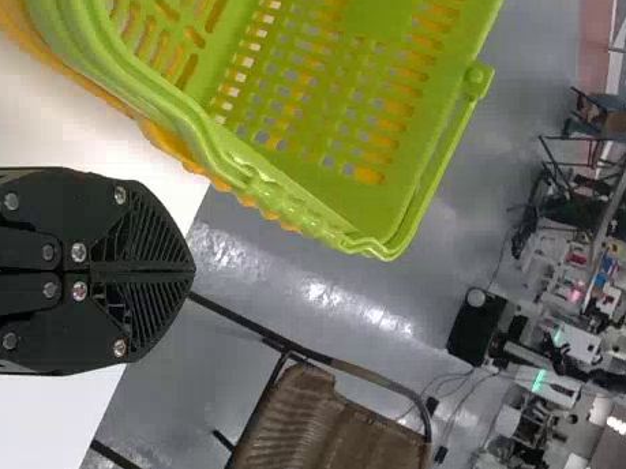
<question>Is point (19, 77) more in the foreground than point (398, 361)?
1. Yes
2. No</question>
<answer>1.</answer>
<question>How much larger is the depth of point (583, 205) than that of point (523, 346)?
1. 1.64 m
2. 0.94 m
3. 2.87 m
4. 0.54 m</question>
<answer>2.</answer>
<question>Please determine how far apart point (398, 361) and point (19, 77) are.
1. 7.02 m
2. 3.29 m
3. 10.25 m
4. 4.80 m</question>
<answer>2.</answer>
